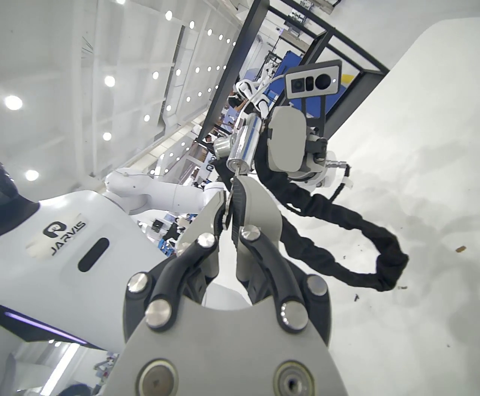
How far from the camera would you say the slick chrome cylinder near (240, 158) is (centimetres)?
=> It's about 12 centimetres away.
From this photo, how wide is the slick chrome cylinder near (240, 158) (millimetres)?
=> I'd put it at 16 millimetres.
